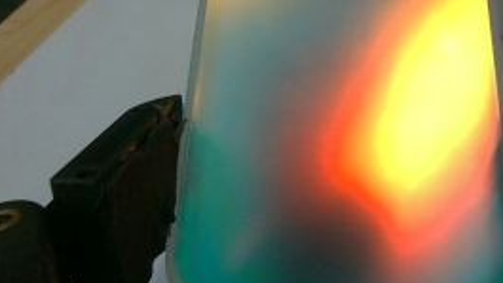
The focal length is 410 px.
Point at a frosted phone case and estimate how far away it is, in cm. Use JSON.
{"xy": [346, 196], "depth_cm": 9.1}
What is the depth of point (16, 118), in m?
0.310
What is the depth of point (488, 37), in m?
0.098
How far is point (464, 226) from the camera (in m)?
0.087
